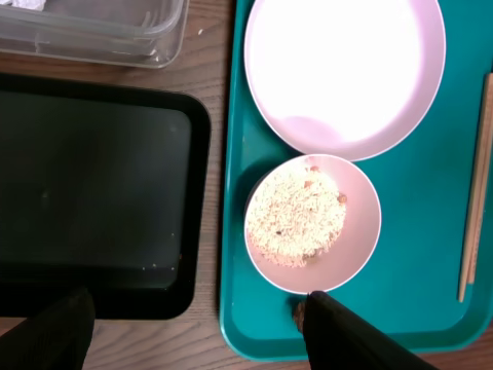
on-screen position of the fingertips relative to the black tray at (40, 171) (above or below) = below
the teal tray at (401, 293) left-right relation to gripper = right
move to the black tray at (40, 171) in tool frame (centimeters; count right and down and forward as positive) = (-14, 4, 19)
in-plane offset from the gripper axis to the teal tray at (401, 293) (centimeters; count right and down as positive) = (22, 19)
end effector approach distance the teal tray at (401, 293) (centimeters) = 20
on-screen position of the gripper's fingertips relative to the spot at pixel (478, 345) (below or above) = above
